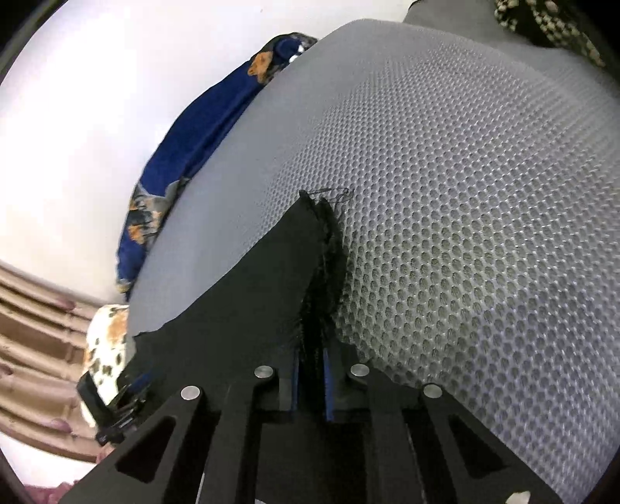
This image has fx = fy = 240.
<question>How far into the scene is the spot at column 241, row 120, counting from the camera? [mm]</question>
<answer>367 mm.</answer>
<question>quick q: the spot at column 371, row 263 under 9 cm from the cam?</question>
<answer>No.</answer>
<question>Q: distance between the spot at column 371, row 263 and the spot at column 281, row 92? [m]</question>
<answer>0.310 m.</answer>
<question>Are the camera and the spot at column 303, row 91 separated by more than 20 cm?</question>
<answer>Yes.</answer>
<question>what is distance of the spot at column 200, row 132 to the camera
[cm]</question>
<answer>39.2 cm.</answer>
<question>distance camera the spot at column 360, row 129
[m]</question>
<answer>0.151 m.</answer>
